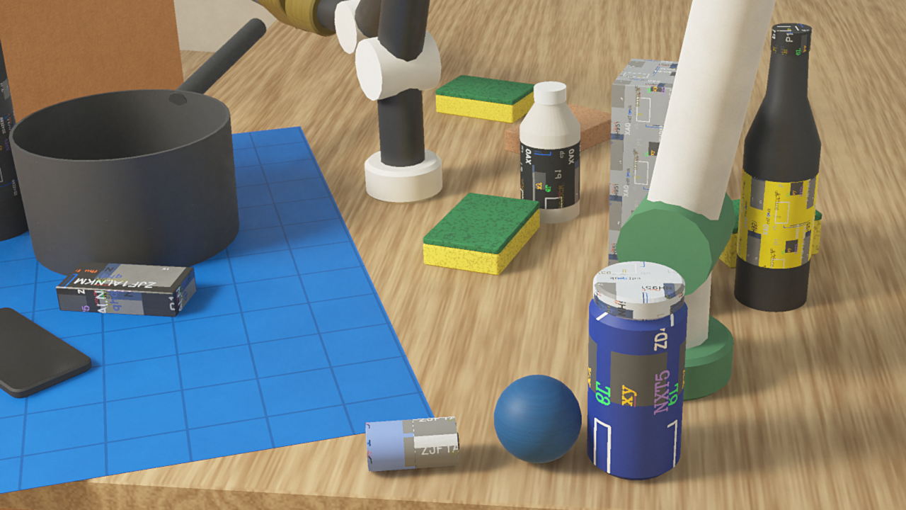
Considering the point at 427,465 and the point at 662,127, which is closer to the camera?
the point at 427,465

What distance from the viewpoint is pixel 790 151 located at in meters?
1.010

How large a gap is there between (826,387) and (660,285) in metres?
0.218

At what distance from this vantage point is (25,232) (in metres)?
1.265

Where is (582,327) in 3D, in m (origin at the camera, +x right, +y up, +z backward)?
(0.106, -0.059, -1.056)

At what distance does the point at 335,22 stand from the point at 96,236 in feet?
1.587

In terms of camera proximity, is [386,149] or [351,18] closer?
[386,149]

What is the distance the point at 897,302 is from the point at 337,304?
18.45 inches

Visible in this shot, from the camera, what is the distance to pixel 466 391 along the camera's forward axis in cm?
97.1

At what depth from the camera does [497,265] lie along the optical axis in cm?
114.1

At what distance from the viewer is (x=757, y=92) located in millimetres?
1584

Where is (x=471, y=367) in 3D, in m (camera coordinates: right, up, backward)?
(0.014, -0.087, -1.002)

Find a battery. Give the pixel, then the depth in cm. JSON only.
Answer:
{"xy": [412, 444], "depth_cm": 86.3}

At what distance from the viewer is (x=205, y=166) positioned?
3.818ft

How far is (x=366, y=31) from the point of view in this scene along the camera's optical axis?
4.770ft

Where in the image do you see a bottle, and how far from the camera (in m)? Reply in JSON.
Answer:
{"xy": [779, 182], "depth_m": 1.021}

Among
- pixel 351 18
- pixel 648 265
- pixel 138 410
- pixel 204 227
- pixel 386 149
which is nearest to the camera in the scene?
pixel 648 265

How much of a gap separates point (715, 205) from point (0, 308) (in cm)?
60.6

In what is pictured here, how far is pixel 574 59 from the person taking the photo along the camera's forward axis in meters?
1.732
